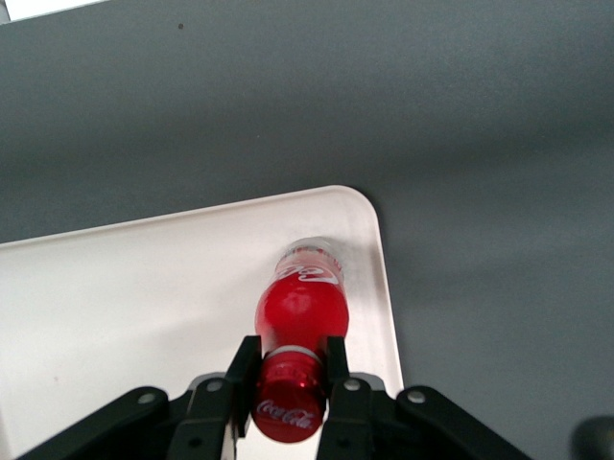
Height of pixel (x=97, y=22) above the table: 0.0 cm.
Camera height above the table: 30.9 cm.
